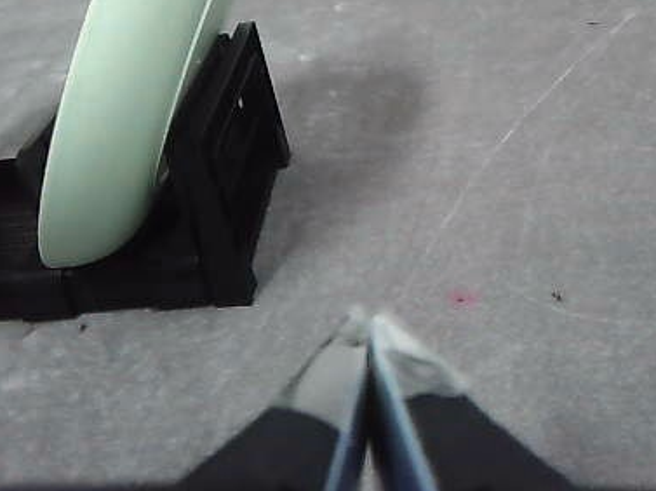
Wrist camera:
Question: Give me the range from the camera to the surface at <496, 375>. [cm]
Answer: Its depth is about 27.6 cm.

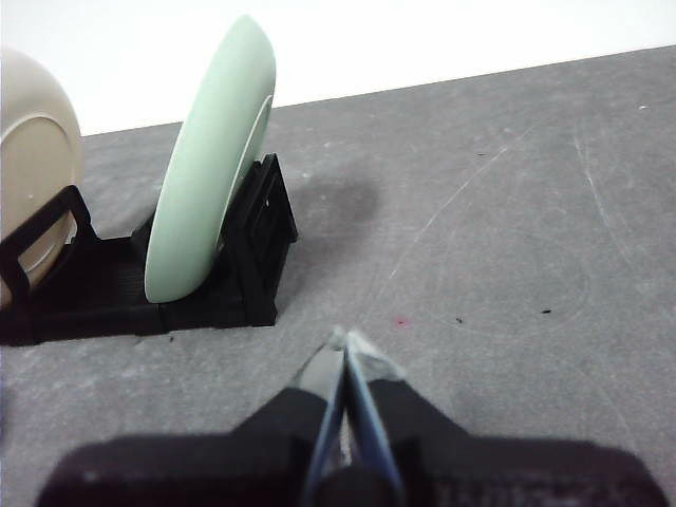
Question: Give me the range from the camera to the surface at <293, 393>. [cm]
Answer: Its depth is about 9.3 cm.

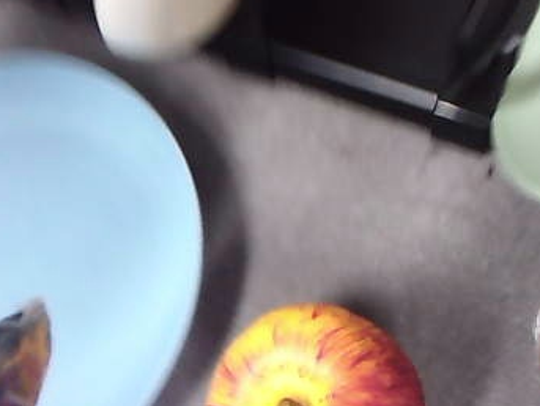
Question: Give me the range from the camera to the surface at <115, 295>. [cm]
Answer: Its depth is about 30.3 cm.

